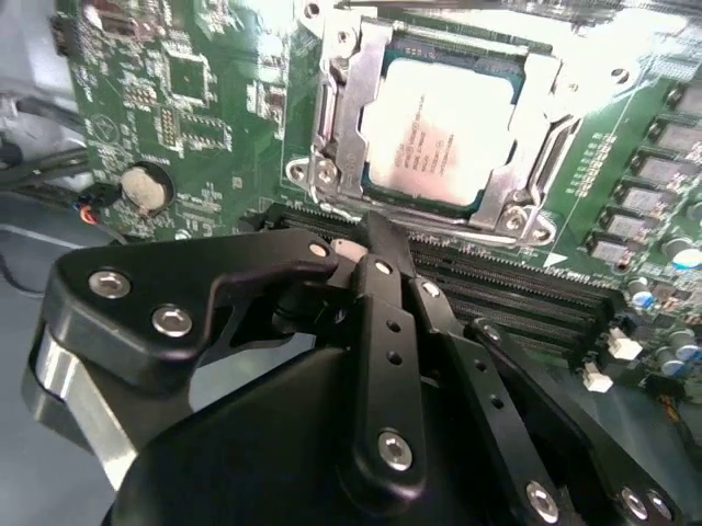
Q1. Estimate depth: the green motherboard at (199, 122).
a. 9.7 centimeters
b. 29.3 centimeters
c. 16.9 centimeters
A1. c

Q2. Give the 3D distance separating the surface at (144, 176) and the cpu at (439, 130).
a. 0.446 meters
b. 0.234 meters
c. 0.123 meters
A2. c

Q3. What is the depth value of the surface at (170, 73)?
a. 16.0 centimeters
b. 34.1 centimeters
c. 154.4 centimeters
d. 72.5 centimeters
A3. a

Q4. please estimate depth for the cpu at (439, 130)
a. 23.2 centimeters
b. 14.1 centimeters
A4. b

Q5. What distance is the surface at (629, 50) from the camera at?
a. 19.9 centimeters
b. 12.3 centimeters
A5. b

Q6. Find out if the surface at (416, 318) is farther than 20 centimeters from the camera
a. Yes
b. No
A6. b

